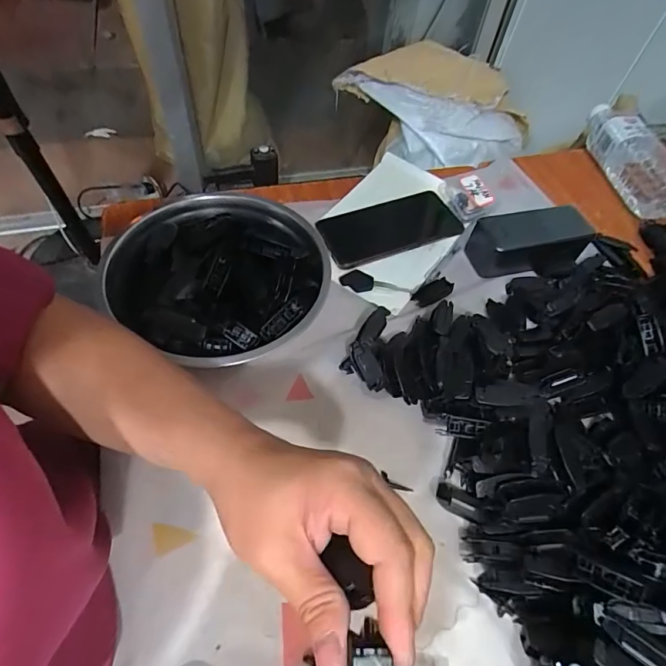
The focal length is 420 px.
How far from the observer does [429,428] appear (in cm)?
38.2

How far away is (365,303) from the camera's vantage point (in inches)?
17.68

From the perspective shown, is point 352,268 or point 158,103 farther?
point 158,103

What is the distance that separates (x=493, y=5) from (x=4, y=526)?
4.200 feet

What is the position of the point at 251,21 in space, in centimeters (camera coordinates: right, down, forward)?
(-29.7, -113.7, 155.0)

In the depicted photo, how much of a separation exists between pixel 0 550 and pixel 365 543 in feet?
0.492

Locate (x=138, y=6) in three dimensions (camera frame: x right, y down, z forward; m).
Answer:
(-0.445, -0.745, 0.970)

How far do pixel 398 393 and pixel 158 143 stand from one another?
1.235 meters

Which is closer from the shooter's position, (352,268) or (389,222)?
(352,268)

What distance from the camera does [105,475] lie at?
1.070ft

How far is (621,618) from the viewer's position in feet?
0.888

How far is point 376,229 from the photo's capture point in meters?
0.513

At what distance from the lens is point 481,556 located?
321 mm

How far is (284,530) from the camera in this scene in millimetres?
179

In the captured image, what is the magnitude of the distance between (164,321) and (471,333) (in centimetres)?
28.7

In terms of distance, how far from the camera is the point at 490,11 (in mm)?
1009

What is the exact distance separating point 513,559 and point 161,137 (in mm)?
1356

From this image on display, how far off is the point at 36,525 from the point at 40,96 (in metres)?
1.790

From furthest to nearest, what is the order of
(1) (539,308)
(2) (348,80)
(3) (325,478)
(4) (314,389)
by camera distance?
1. (2) (348,80)
2. (1) (539,308)
3. (4) (314,389)
4. (3) (325,478)

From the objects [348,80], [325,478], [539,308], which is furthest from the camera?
[348,80]

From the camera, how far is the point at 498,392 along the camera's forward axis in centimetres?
35.7

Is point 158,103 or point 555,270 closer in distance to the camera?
point 555,270

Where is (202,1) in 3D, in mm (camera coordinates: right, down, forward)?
(-274, -699, 896)
